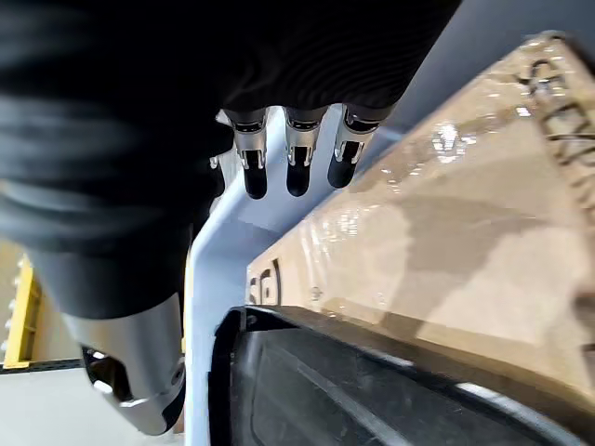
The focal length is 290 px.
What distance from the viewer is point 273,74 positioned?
0.212 ft

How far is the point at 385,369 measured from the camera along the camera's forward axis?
125mm

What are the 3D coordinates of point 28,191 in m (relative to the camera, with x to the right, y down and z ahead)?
(-0.045, -0.008, 0.052)

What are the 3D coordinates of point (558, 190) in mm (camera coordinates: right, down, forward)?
(107, -19, 114)

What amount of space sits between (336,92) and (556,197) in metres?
0.102

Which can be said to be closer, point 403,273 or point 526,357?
point 526,357

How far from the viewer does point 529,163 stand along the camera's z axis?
0.402ft

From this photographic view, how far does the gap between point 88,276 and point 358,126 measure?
111 millimetres

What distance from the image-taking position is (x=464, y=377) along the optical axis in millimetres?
98

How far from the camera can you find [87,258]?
59mm

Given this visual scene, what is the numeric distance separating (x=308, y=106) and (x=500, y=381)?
0.104 meters

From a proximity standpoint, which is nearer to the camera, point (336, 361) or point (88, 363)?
point (88, 363)

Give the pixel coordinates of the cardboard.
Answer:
(446,242)

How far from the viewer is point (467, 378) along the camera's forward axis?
9.7 cm

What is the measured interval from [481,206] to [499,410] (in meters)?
0.084

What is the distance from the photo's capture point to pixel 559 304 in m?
0.105

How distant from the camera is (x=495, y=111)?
13.7cm
